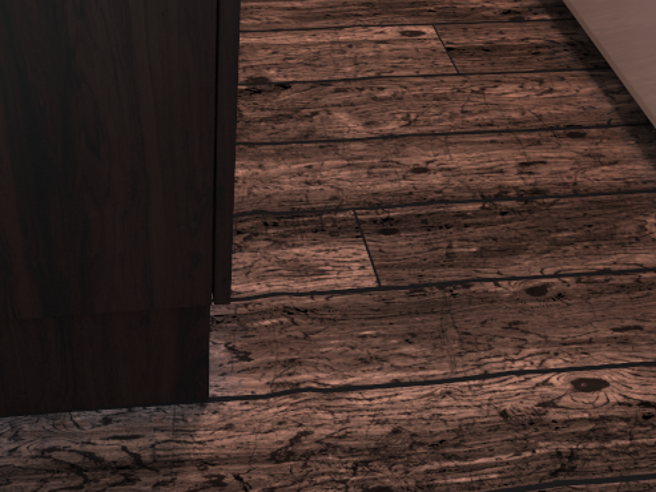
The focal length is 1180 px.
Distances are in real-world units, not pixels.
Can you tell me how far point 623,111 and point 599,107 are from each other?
1.8 inches

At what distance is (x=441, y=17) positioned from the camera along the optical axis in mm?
2538

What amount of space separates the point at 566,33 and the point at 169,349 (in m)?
1.34

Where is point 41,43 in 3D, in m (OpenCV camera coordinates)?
(-0.28, -0.20, 1.15)

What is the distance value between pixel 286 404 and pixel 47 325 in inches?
14.3

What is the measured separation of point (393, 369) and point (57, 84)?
28.4 inches

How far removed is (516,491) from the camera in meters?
1.55

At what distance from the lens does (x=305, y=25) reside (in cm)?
247

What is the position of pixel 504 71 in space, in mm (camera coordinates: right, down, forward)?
(353, -350, 2381)

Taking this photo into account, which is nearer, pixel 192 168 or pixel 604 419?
pixel 192 168

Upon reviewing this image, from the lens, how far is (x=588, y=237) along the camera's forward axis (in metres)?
1.97

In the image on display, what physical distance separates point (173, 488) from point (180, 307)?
0.24 metres

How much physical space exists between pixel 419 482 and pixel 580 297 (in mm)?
468

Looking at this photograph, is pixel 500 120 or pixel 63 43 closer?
pixel 63 43

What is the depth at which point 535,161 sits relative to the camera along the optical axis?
84.1 inches

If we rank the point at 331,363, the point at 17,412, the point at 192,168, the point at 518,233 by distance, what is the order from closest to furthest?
the point at 192,168, the point at 17,412, the point at 331,363, the point at 518,233

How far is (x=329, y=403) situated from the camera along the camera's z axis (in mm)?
1645

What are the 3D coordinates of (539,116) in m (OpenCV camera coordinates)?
(0.40, -0.25, 2.26)

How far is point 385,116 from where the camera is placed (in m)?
2.22

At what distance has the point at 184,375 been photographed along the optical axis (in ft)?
5.20

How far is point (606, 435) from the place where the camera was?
164 centimetres

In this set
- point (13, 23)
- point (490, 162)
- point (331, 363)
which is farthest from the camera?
point (490, 162)

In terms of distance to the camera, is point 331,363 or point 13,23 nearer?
point 13,23
